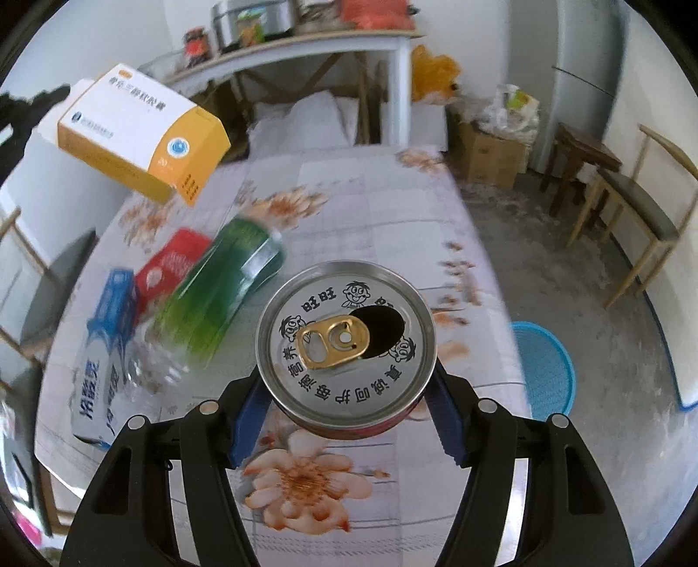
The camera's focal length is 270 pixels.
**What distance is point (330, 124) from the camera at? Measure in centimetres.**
Around 111.3cm

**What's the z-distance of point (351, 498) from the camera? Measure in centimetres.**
Around 14.3cm

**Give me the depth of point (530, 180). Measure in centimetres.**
Around 125.5cm

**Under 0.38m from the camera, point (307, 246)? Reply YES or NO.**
YES

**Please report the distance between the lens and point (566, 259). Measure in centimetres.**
Around 86.1cm

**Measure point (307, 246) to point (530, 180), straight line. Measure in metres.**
Around 1.624m

